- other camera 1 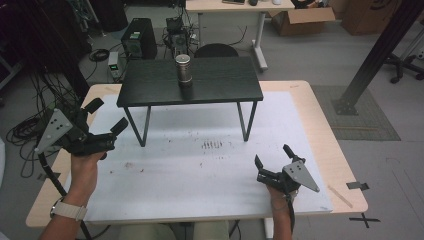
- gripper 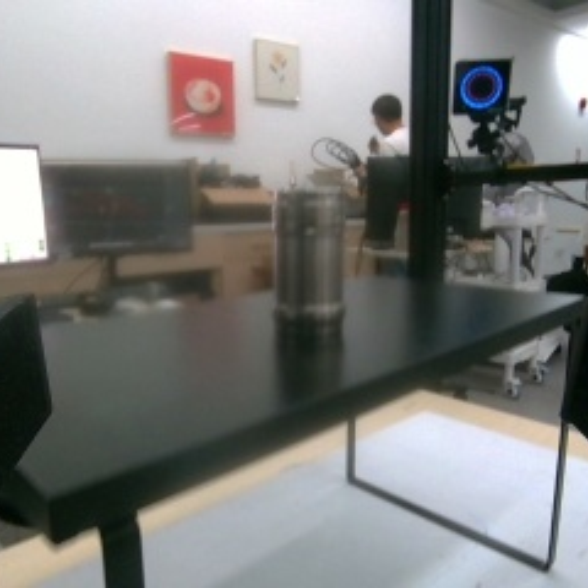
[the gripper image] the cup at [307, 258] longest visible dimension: 8cm
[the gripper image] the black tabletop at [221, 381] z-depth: 23cm
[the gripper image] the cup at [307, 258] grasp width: 4cm
